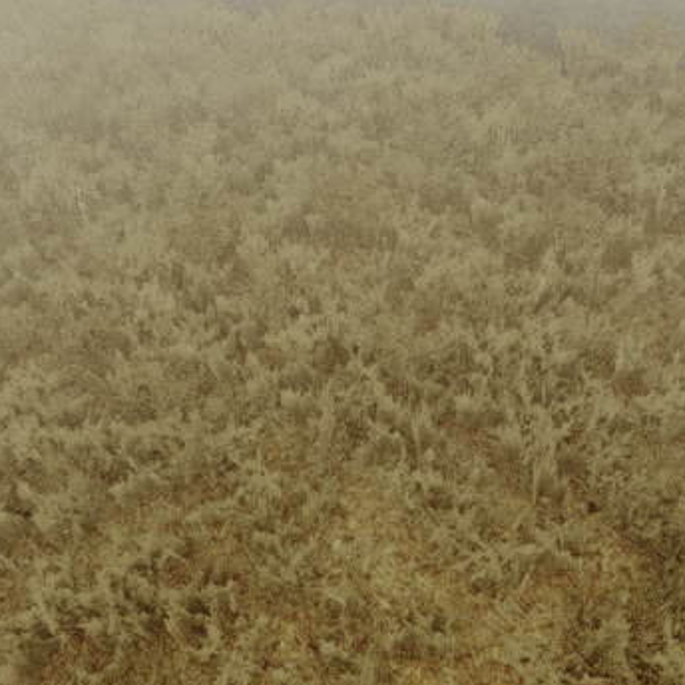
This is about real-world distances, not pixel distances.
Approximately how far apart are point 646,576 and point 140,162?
6.49m

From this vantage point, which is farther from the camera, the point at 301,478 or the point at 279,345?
the point at 279,345

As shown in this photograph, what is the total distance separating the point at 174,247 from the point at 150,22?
5296 mm

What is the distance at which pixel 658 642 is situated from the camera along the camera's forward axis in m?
3.36

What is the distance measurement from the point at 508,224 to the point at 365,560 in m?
3.28

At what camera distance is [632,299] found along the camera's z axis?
5369mm

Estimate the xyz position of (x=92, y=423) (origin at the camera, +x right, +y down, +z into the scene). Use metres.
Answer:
(-2.00, 0.65, 4.89)

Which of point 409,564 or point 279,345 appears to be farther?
point 279,345

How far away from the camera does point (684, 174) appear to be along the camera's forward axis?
20.5ft

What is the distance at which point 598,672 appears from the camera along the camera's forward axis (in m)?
3.56

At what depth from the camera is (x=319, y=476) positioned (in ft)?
14.9

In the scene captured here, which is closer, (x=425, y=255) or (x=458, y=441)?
(x=458, y=441)

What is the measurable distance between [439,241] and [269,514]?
281 cm

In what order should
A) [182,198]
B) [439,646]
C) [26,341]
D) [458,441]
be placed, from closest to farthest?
[439,646], [458,441], [26,341], [182,198]

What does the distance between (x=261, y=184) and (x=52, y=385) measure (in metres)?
2.96

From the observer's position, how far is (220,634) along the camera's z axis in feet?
11.7

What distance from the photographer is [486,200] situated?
6741 millimetres

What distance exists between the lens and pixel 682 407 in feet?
14.0

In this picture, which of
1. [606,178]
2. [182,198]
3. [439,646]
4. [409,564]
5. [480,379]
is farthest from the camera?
[182,198]

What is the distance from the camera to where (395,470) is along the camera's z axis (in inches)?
156

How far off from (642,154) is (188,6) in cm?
703

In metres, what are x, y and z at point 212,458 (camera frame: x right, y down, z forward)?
(-0.88, 0.79, 4.15)

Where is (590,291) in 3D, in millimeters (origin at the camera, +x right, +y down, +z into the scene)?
(1962, -355, 5472)
